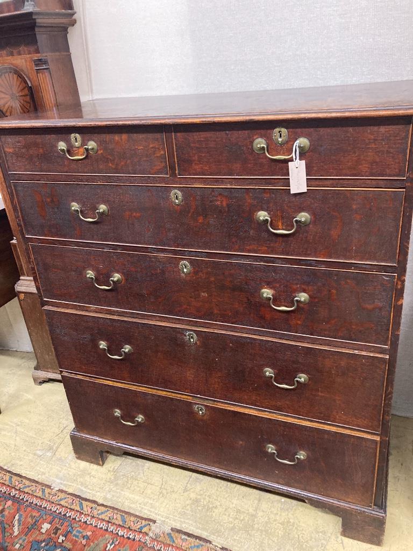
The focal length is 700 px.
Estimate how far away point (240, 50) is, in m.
2.145
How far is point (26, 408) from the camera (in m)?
2.648
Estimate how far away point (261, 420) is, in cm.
198.1
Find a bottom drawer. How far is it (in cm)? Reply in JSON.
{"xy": [228, 439], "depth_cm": 206.7}
